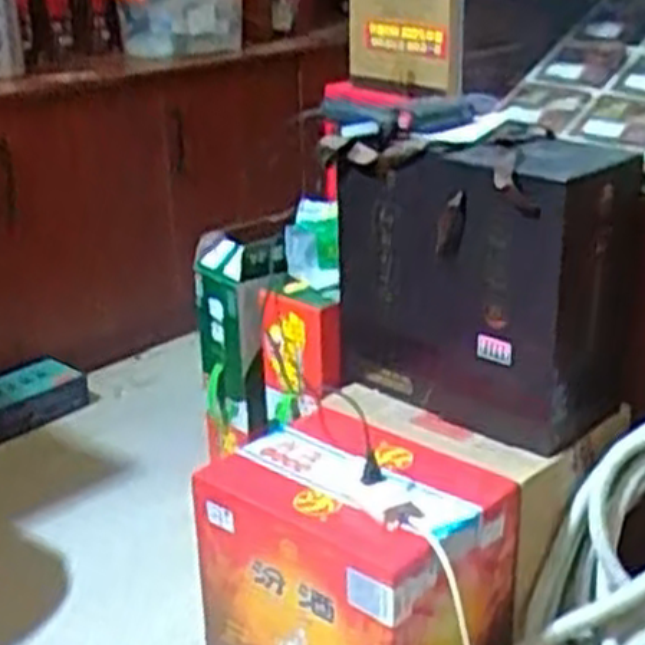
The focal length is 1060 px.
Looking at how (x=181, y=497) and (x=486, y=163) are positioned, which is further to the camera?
(x=181, y=497)

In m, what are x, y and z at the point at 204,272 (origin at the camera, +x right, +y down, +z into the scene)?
(-0.171, -0.072, 1.582)

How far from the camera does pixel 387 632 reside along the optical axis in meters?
1.133

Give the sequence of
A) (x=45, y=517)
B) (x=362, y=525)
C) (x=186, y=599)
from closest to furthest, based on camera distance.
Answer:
(x=362, y=525), (x=186, y=599), (x=45, y=517)

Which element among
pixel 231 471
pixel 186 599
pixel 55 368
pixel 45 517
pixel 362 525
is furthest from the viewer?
pixel 55 368

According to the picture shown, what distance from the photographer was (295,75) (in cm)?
199.7

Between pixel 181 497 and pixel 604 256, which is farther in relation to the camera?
pixel 181 497

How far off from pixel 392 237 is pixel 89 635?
67.2 centimetres

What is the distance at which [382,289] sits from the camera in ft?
4.607

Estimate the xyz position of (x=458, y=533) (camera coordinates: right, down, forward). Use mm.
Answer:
(153, 237, 1171)

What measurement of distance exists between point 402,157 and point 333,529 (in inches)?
17.94

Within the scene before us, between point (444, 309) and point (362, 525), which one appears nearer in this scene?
point (362, 525)

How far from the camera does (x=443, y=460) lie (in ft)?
4.288

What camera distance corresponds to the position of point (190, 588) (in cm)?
148.9

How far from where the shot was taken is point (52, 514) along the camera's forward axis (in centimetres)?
169.4

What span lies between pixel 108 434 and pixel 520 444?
0.862m

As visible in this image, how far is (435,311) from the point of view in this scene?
1.355 metres

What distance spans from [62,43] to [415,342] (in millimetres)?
1038

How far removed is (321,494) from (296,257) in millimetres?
414

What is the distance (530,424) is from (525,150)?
1.132 ft

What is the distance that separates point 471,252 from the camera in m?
1.292

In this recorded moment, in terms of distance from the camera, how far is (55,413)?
1.978 m

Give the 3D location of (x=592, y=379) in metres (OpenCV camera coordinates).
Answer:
(0.363, 0.077, 1.404)
